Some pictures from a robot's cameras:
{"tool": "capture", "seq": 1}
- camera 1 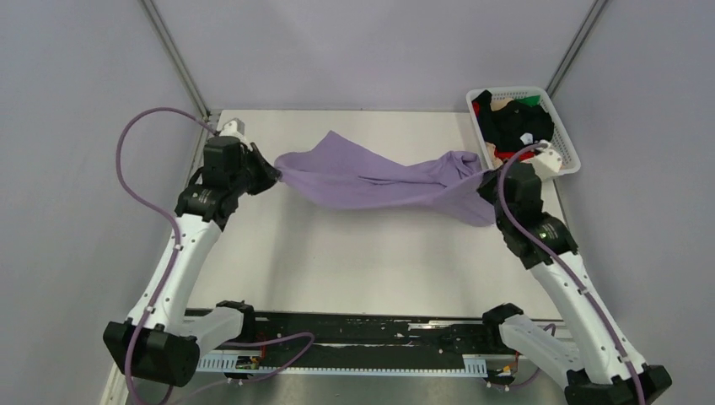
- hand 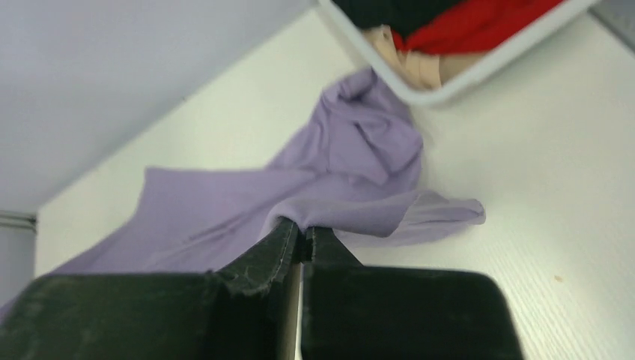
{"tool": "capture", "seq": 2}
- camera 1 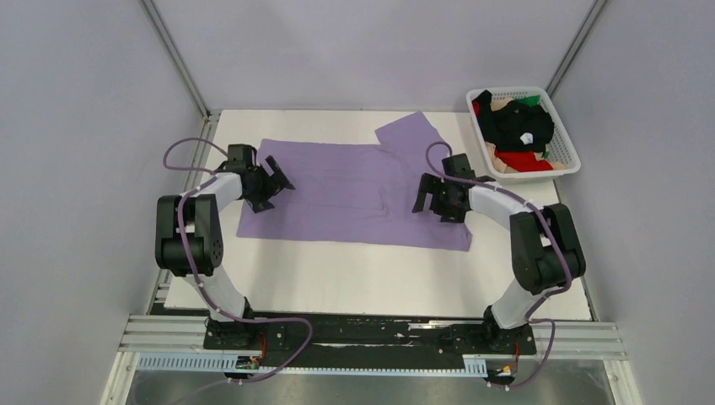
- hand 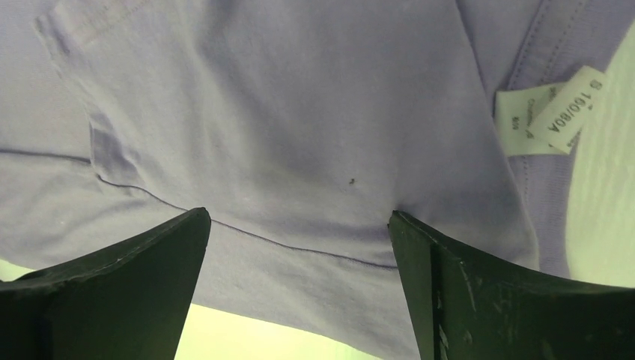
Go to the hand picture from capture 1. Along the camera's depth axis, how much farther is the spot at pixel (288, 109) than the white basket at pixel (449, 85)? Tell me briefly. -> Estimated 219 mm.
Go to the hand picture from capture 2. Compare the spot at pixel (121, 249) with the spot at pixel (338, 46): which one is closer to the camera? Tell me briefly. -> That's the spot at pixel (121, 249).
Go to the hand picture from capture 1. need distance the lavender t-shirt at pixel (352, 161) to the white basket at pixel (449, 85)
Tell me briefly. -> About 161 mm apart.
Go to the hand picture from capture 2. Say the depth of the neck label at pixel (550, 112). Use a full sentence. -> The camera is 110 mm from the neck label at pixel (550, 112).
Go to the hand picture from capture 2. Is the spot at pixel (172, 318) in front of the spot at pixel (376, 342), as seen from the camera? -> yes
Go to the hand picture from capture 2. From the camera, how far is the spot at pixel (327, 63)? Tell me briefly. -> Maybe 129 mm.
